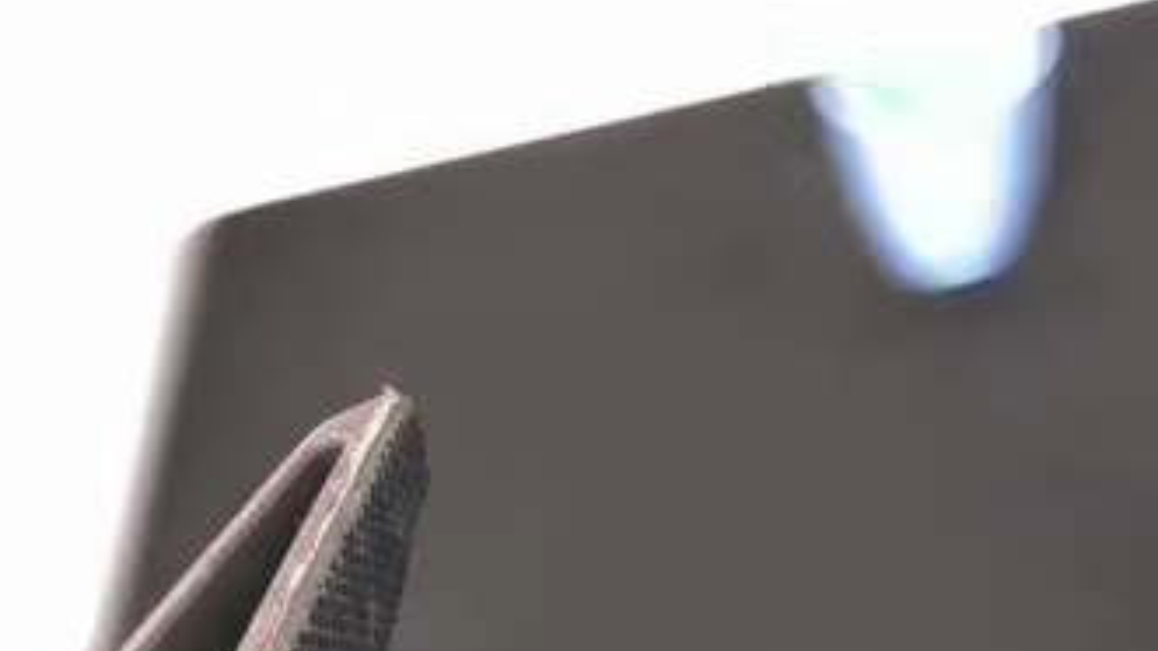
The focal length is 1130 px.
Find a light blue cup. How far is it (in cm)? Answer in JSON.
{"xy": [932, 120], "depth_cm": 40.7}
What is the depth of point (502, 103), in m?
0.595
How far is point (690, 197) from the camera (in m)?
0.571
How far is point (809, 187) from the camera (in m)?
0.554
